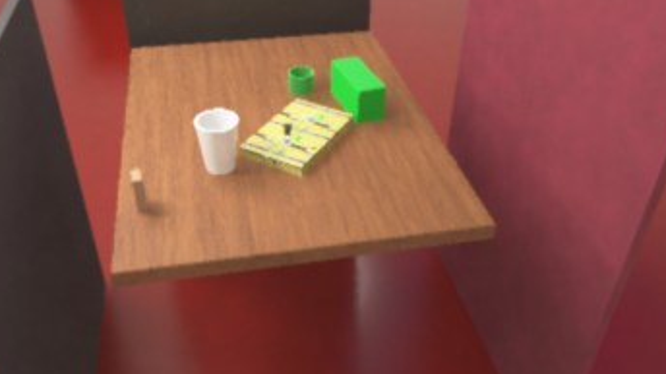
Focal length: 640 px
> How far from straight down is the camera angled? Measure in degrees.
53 degrees
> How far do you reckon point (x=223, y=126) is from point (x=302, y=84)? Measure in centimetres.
26 centimetres
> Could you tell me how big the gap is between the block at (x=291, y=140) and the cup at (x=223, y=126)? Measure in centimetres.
2 centimetres
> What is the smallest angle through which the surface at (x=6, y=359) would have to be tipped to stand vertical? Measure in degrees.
0 degrees
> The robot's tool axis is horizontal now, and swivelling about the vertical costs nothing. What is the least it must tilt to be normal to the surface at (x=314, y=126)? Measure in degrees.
90 degrees
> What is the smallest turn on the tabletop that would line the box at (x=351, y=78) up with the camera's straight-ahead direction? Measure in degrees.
23 degrees
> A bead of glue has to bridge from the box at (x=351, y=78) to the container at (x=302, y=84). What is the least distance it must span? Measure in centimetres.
4 centimetres
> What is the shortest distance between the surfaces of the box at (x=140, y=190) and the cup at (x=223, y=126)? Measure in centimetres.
11 centimetres
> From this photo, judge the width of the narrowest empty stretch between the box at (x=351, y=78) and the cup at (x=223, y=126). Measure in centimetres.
25 centimetres
